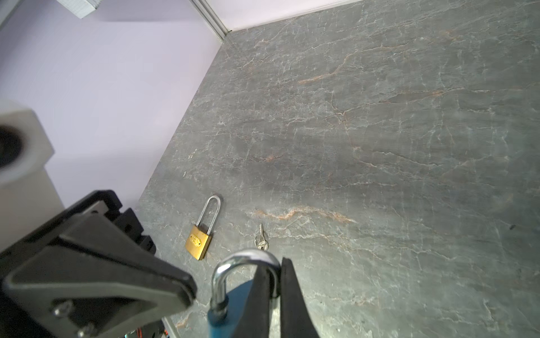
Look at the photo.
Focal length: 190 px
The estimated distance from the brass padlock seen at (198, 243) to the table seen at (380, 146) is 0.360 m.
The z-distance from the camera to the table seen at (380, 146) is 0.275 m.
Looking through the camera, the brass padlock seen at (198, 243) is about 0.373 m away.
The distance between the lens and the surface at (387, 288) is 0.217 m.
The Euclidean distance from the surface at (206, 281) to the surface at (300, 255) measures 0.196 m.
